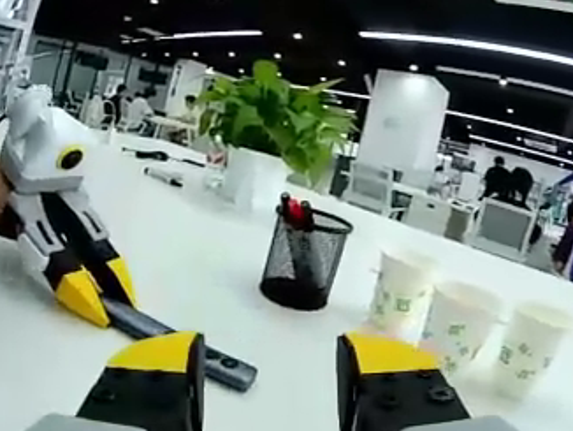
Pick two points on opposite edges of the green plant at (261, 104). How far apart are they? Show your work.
Actual size ≈ 32.3 cm
Edges: (215, 84), (343, 139)
Apparent size = √((343 − 215)² + (139 − 84)²) = 139 px
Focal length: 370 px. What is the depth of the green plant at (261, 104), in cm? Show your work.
Depth = focal length × actual size ÷ apparent size = 370 × 32.3 ÷ 139 = 86.0 cm
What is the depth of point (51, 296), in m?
0.27
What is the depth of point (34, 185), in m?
0.26
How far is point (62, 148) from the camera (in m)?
0.26
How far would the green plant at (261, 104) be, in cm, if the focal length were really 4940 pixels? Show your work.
Depth = focal length × actual size ÷ apparent size = 4940 × 32.3 ÷ 139 = 1147.9 cm
